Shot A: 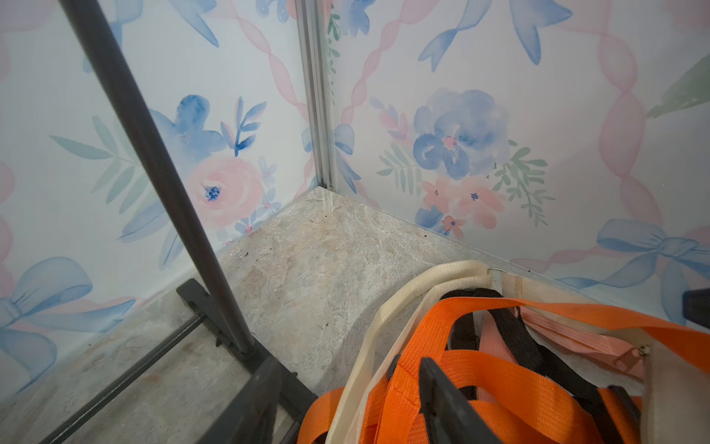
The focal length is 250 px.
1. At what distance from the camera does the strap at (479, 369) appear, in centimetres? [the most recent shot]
about 25.8cm
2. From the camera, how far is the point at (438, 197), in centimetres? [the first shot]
about 47.6cm
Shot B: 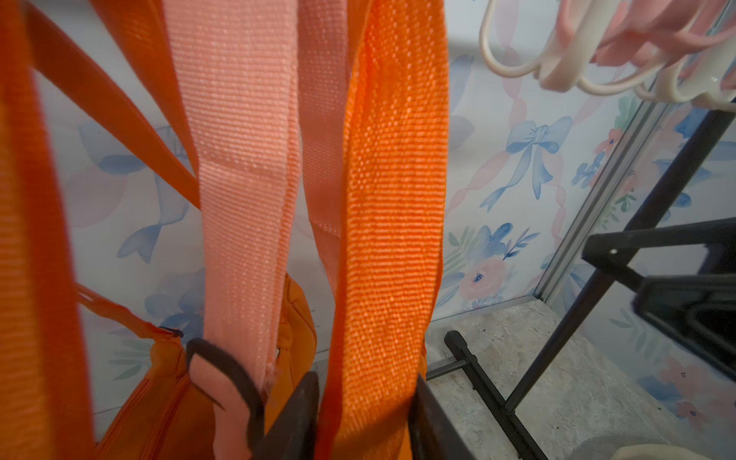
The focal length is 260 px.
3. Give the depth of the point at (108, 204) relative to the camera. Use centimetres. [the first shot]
about 30.9cm
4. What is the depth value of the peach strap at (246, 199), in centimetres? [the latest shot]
about 7.2cm
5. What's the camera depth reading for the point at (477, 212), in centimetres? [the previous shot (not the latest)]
about 44.3cm
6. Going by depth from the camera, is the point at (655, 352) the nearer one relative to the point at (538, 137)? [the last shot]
no
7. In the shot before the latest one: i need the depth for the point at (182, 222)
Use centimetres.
about 17.2cm
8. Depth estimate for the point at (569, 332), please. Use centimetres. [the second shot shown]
about 33.2cm
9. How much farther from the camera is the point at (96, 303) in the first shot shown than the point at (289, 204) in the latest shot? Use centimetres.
25.8cm
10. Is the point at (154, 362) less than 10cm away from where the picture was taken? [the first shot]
no
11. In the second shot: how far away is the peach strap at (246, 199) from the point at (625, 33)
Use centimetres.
about 17.1cm
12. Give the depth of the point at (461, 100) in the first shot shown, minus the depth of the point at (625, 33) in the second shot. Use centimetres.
25.7cm
